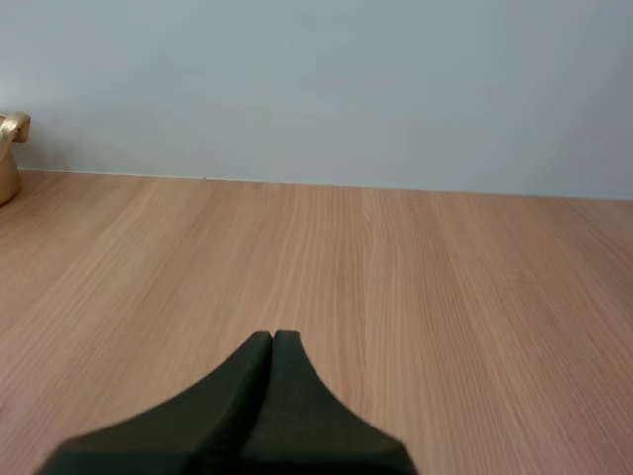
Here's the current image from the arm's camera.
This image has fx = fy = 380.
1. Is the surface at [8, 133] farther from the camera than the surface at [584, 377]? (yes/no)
yes
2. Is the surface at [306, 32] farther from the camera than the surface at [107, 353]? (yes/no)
yes
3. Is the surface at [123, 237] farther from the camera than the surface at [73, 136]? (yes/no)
no
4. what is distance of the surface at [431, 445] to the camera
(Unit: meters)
0.220 meters
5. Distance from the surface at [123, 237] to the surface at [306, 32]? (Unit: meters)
0.279 meters
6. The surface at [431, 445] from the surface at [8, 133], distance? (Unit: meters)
0.480 meters
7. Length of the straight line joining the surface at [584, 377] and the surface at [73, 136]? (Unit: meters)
0.580 meters
